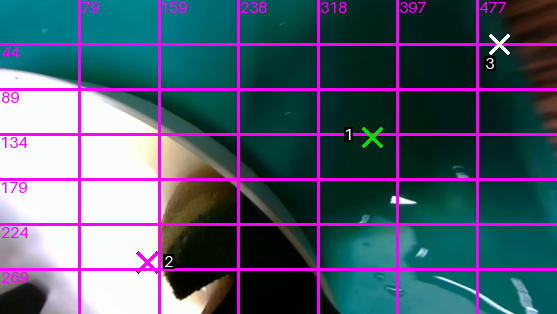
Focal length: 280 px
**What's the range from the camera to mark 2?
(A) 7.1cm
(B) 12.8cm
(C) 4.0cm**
(B) 12.8cm

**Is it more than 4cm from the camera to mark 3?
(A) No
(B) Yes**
(B) Yes

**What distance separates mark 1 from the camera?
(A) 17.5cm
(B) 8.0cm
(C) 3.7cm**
(B) 8.0cm

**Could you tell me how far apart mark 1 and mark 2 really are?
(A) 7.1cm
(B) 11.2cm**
(B) 11.2cm

